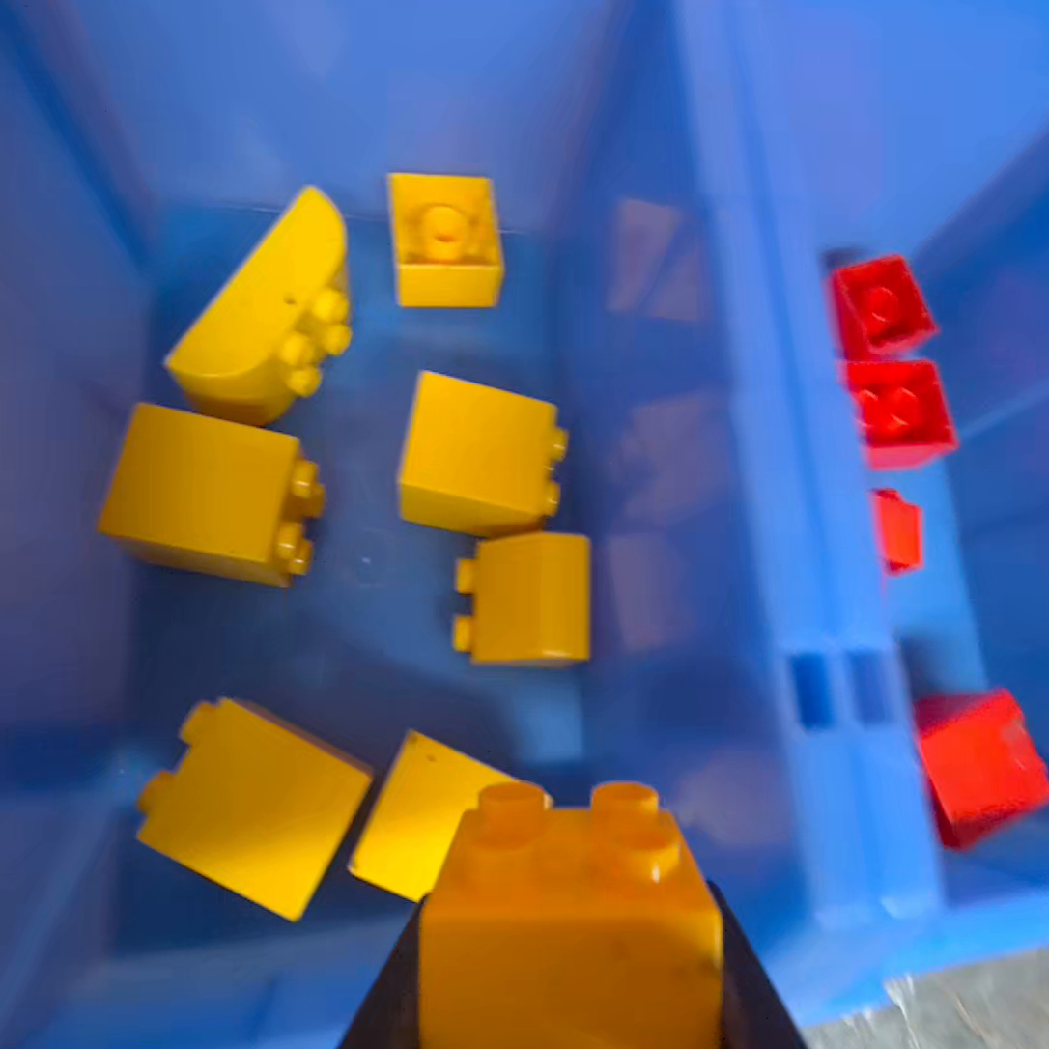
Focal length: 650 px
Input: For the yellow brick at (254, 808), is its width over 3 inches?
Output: No
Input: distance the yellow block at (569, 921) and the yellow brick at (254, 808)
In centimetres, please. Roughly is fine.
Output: Close to 10 centimetres.
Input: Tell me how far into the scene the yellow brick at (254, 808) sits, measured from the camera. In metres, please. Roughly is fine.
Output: That's 0.15 metres.
